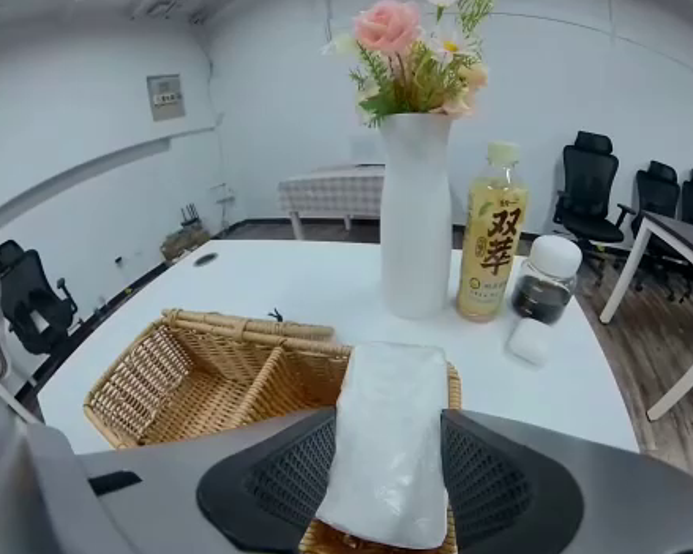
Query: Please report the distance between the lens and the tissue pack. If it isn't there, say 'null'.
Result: 4.4 inches.
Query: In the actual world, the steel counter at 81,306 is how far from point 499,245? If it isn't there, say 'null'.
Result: null
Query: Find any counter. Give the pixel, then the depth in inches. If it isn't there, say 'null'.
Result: 291,281, 16.9 inches
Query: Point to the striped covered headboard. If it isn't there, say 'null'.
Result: null
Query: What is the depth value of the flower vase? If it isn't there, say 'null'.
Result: 9.3 inches.
